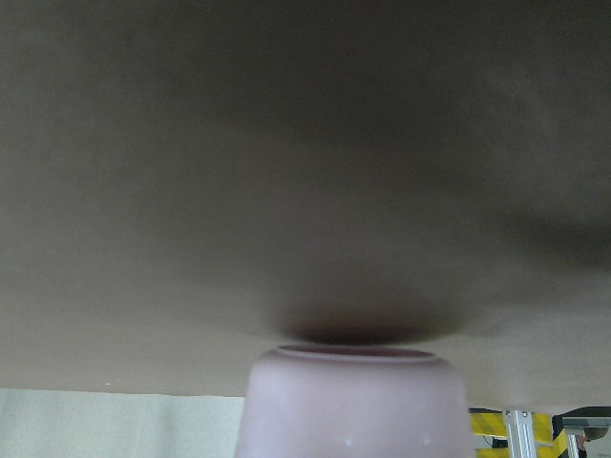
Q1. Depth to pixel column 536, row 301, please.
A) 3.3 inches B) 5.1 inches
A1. A)

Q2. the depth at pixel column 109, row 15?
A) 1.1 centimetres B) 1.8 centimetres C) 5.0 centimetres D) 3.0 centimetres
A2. D)

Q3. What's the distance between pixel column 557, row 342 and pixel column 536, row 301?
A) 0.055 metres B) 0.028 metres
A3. A)

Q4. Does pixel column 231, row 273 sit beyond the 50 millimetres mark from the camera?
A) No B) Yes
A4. B)

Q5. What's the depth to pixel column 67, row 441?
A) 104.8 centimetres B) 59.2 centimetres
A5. A)

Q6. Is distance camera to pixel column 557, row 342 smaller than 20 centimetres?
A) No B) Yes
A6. B)

